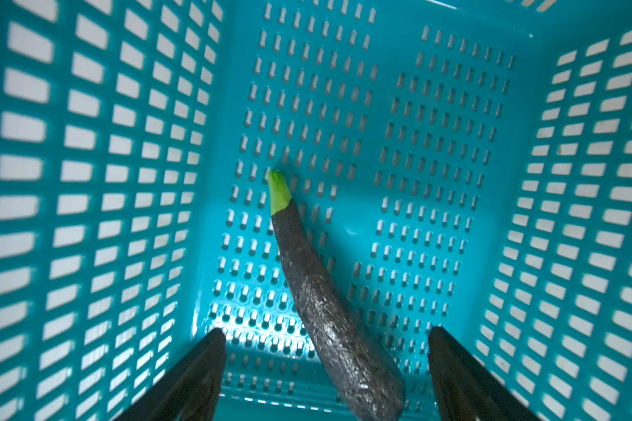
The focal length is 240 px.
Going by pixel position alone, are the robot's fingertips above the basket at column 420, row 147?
no
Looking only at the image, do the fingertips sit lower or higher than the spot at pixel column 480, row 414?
higher
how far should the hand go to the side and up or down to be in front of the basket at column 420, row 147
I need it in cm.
right 6 centimeters, up 5 centimeters
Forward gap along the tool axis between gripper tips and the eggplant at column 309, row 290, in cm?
4 centimeters
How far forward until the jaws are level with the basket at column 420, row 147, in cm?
10 centimeters
